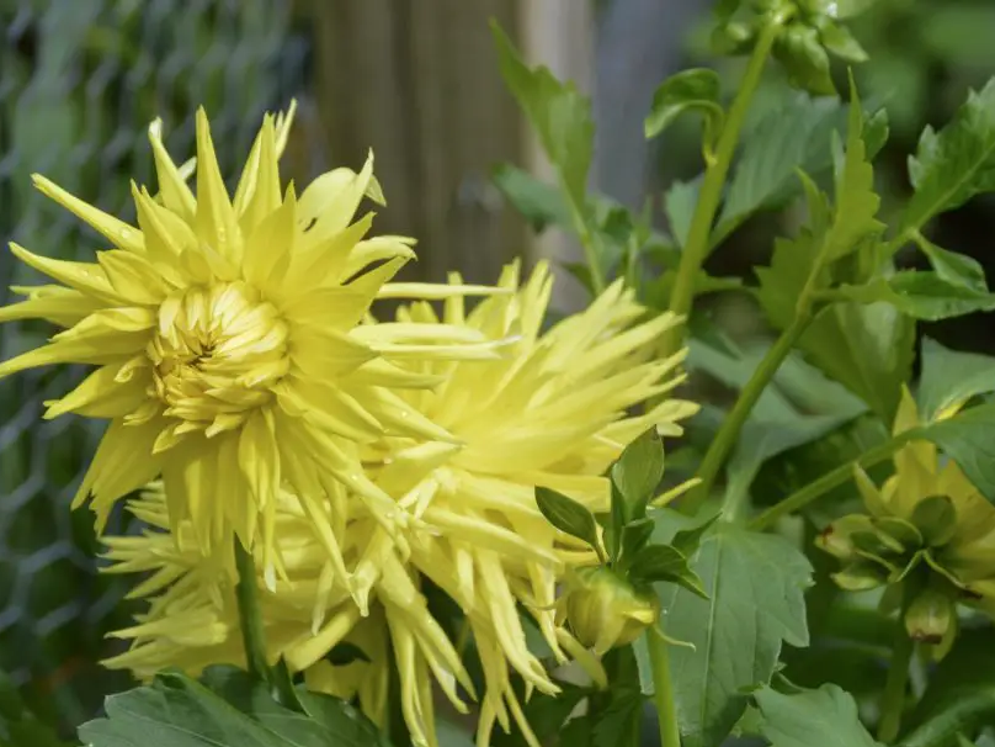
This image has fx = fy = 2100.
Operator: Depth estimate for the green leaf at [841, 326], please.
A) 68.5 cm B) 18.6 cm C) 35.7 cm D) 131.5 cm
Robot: A
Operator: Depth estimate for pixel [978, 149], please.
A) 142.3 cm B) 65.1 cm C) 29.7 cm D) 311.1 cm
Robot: B
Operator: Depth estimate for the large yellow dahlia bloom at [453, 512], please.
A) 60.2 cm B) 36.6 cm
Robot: A
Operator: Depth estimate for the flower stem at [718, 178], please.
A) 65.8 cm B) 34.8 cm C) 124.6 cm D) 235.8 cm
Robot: A
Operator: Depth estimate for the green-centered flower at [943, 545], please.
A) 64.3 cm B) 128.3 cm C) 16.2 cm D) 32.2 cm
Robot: A
